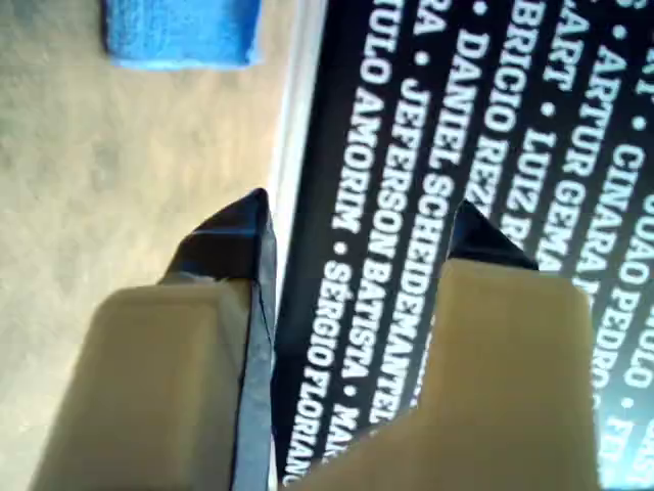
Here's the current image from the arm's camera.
the point at x=370, y=329 depth (cm) = 62.5
the point at x=361, y=101 camera depth (cm) = 56.1
the point at x=611, y=295 distance from viewpoint (cm) = 56.2
the point at x=487, y=161 z-depth (cm) = 54.8
